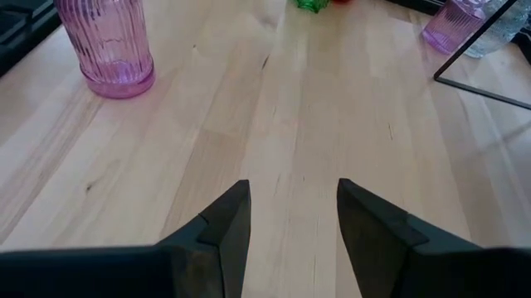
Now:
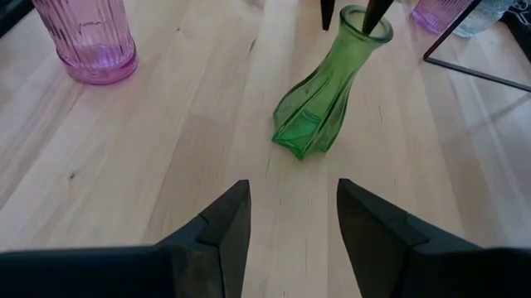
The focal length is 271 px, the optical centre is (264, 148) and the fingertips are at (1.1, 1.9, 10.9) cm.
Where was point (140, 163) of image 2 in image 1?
[155, 175]
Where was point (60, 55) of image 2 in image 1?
[83, 71]
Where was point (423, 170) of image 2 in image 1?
[433, 189]
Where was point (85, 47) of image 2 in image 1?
[106, 63]
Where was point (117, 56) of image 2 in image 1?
[136, 72]
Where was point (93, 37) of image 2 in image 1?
[115, 53]
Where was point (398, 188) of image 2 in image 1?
[406, 198]
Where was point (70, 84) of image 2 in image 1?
[90, 97]
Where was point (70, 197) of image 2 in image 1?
[87, 206]
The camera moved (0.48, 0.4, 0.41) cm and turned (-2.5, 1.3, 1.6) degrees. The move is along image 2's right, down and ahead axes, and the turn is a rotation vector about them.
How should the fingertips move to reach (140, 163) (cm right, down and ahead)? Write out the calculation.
Same point in image 1: (155, 175)
Lens distortion: small
Corrected for the turn = (155, 175) rotated by (2.5, -1.3, -1.6) degrees = (149, 166)
Parallax in x = 149 - 140 = 9 px, too small to triangulate
Estimated depth: about 21.9 cm
Right of the camera = (x - centre x) * depth / focal length = (140 - 264) * 21.9 / 271 = -10.0 cm
Down from the camera = (y - centre y) * depth / focal length = (163 - 148) * 21.9 / 271 = 1.2 cm
From the fingertips = (right, down, depth) - fingertips = (-10.0, 1.2, 21.9) - (1.1, 1.9, 10.9) = (-11.1, -0.7, 11.0) cm
If I closed now, would that point be between the fingertips? no
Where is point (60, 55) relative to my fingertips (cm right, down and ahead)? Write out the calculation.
Same point in image 1: (83, 71)
Lens distortion: small
Corrected for the turn = (83, 71) rotated by (2.5, -1.3, -1.6) degrees = (69, 62)
Parallax in x = 69 - 60 = 9 px, too small to triangulate
Estimated depth: about 22.8 cm
Right of the camera: about -17.4 cm
Down from the camera: about -8.0 cm
From the fingertips = (right, down, depth) - fingertips = (-17.4, -8.0, 22.8) - (1.1, 1.9, 10.9) = (-18.5, -9.9, 11.9) cm
If I closed now, would that point be between the fingertips? no
